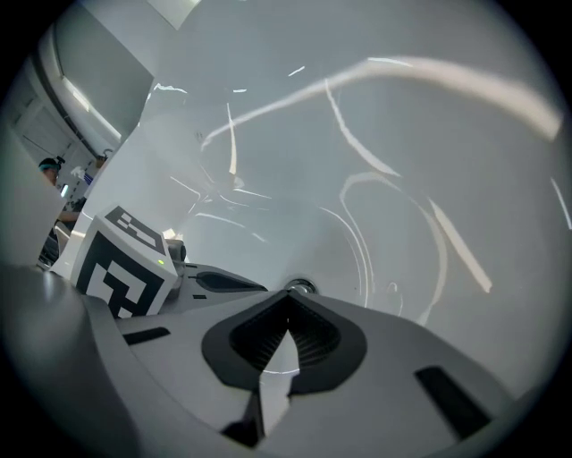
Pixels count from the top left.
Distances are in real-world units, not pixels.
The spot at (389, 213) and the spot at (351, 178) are 2.5 in apart.
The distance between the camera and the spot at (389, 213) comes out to 5.3 in.
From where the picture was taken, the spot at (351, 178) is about 6.3 in away.
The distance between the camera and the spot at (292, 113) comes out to 6.2 in.
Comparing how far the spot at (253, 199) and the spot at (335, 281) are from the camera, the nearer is the spot at (335, 281).
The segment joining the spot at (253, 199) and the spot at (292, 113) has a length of 6.6 in.
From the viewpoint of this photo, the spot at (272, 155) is 8.3 in away.
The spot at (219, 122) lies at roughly 9.2 in from the camera.
